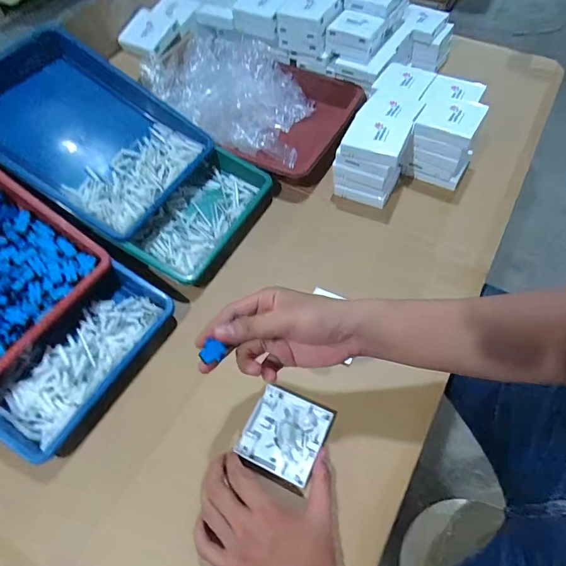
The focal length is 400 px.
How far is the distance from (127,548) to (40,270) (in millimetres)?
347

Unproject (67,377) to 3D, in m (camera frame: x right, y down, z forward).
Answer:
(-0.267, 0.118, 0.491)

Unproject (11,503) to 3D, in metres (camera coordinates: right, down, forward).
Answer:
(-0.300, 0.244, 0.438)

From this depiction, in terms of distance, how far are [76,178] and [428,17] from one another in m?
0.710

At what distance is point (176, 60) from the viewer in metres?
0.697

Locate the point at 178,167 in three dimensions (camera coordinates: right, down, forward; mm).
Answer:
(-162, -180, 615)

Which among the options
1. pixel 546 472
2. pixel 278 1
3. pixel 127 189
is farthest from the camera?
pixel 278 1

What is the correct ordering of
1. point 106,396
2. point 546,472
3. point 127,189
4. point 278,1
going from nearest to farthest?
point 546,472 < point 106,396 < point 127,189 < point 278,1

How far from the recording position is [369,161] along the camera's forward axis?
0.582m

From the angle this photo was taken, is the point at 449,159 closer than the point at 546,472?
No

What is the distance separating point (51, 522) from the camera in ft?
1.413

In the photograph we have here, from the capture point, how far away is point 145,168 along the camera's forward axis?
2.000ft

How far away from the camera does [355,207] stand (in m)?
0.651

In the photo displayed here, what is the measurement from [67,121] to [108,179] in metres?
0.116

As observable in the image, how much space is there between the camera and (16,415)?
1.532 feet

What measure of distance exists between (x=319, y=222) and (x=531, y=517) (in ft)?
1.524

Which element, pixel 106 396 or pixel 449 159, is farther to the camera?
pixel 449 159

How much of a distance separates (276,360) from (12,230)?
1.297 feet

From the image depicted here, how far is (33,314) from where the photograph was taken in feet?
1.609

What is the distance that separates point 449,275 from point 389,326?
0.897ft

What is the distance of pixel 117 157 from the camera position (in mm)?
603

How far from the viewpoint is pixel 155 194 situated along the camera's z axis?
59.6 centimetres
